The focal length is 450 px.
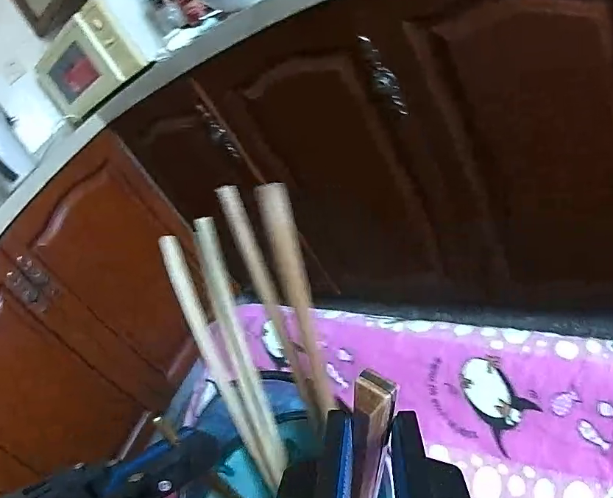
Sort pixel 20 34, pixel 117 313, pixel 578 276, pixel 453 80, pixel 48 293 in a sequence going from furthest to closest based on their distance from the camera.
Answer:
pixel 20 34 > pixel 117 313 > pixel 48 293 > pixel 578 276 > pixel 453 80

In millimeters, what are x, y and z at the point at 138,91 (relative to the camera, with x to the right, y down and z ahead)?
(-383, -363, 941)

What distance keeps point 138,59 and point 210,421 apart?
120.1cm

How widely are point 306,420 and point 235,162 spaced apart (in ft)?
2.70

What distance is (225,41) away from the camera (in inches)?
28.81

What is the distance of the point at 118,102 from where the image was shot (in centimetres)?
100.0

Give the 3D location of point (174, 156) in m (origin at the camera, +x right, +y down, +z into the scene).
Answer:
(-0.324, -0.232, 1.071)

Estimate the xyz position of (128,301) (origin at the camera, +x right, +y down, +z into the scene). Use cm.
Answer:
(-48.1, 12.9, 115.1)

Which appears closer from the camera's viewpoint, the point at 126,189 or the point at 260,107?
the point at 260,107

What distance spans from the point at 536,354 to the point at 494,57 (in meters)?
0.47

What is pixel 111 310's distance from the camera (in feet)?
3.66

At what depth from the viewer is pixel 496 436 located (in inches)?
9.76

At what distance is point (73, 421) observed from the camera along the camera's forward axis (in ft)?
3.29

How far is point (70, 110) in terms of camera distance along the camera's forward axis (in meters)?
1.41

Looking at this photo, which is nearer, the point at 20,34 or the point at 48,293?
the point at 48,293

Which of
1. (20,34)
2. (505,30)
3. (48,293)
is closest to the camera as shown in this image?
(505,30)

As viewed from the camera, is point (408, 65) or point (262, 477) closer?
point (262, 477)

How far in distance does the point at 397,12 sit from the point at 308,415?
1.842ft

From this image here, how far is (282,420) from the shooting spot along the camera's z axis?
230 mm

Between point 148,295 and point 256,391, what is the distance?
1067 millimetres

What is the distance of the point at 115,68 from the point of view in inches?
46.77

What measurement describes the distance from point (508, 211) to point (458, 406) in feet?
1.82

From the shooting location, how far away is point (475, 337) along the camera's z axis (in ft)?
0.91
